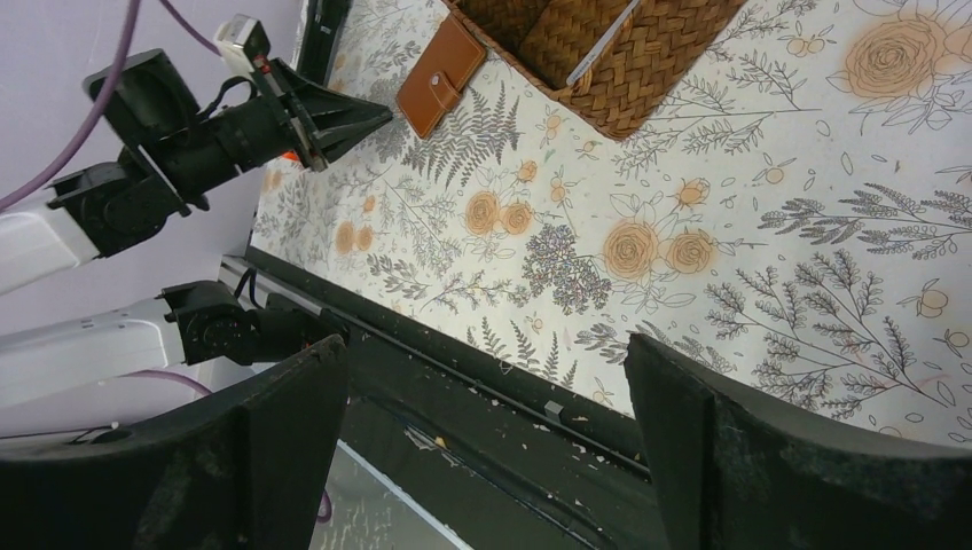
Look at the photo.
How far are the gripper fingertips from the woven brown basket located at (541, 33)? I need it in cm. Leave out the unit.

34.9

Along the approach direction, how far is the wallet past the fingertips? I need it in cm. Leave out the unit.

37.6

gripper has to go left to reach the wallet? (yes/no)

Yes.

